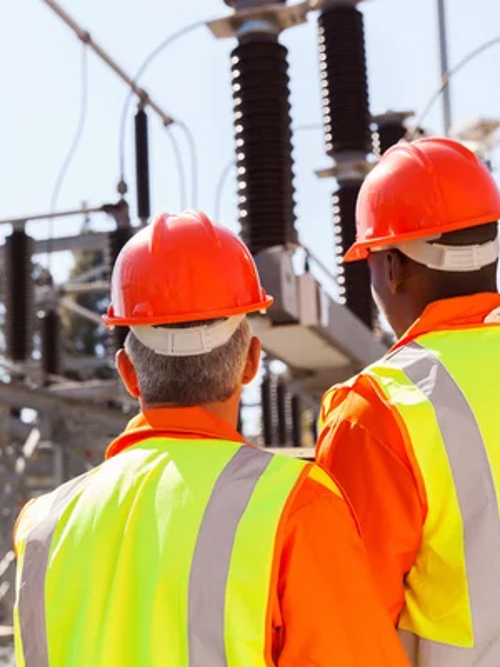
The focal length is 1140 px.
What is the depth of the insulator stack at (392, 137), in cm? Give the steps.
Endpoints: (380, 121), (380, 156)
Real size ≈ 22.2 cm
Size in the image = 156 - 121 = 35 px
Distance = focal length · real size / size in the image = 1140 · 22.2 / 35 = 723.1 cm
